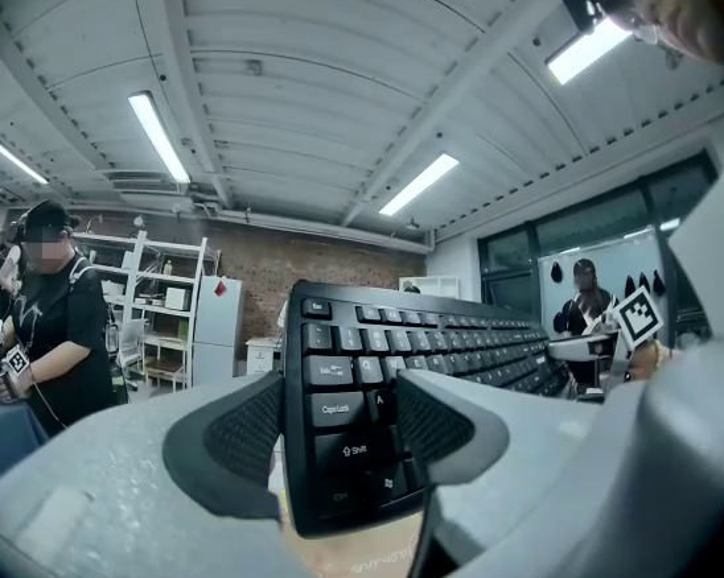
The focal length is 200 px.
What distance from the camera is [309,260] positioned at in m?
3.230

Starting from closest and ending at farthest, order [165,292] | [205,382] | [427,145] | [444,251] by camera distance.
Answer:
[427,145] → [205,382] → [165,292] → [444,251]

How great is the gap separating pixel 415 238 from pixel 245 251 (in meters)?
3.302

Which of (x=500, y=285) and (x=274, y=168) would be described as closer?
(x=274, y=168)

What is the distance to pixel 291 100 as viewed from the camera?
1.179 metres

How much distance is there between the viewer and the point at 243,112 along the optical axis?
1.209m

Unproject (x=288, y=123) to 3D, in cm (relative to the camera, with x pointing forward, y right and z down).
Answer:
(141.4, -65.8, -153.8)

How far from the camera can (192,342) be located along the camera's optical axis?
6.354 feet

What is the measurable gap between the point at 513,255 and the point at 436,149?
83.21 inches

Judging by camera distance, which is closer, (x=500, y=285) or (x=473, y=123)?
(x=473, y=123)

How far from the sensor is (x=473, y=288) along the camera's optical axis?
309.8cm

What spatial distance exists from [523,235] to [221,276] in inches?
185.37

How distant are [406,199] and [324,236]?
5.603 feet

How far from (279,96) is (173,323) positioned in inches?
125.76

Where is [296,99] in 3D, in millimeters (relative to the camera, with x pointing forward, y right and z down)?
(1172, -511, -1561)

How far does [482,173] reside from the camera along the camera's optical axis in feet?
6.582

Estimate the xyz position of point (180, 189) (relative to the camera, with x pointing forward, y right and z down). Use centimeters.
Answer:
(187.5, -245.8, -133.0)

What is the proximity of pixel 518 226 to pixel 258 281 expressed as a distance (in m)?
4.195

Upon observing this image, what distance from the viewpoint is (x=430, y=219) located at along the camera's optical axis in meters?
3.331

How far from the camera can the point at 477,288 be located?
3.134m

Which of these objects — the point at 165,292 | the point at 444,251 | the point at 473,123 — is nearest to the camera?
the point at 473,123

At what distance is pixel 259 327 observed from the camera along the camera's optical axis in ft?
9.287

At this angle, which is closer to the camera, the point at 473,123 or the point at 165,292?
the point at 473,123
